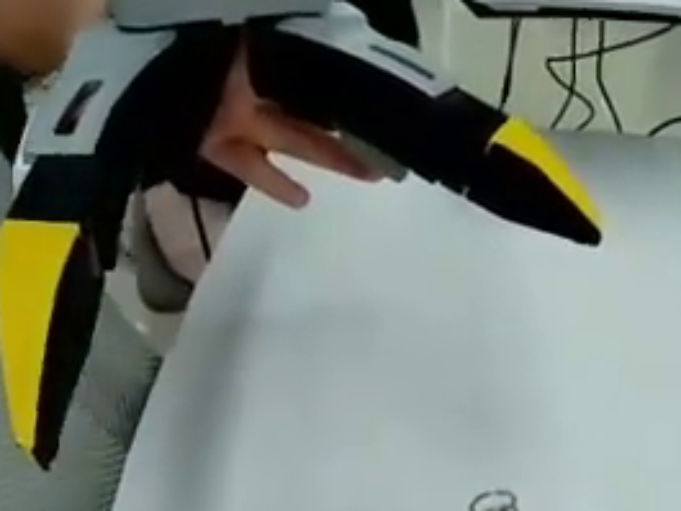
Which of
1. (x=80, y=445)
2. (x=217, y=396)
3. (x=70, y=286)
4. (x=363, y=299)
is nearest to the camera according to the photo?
(x=70, y=286)

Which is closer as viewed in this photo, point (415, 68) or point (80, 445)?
point (415, 68)

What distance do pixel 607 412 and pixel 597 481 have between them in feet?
0.114

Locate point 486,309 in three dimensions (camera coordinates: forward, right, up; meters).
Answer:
(0.252, 0.069, -0.025)

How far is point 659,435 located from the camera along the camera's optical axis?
17.5 cm

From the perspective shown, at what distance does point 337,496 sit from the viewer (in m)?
0.179

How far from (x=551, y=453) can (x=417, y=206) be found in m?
0.194

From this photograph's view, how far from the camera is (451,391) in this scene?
21.2 centimetres

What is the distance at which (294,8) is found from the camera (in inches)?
6.33

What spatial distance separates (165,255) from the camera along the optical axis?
987 millimetres

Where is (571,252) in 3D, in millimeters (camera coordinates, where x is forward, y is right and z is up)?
(283, 127, 4)

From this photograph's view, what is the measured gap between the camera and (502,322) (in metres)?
0.242

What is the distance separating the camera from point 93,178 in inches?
4.48

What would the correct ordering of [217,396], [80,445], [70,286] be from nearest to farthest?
[70,286] < [80,445] < [217,396]

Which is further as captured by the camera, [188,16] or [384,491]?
[384,491]

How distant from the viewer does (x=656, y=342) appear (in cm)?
21.6

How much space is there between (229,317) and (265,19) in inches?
6.08

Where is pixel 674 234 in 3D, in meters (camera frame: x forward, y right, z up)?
(0.288, 0.201, 0.018)

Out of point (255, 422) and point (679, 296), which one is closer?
point (255, 422)

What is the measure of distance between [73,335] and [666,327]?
243mm

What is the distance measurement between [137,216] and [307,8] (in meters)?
0.923

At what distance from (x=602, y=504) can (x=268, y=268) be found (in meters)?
0.210

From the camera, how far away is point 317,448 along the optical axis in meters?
0.198
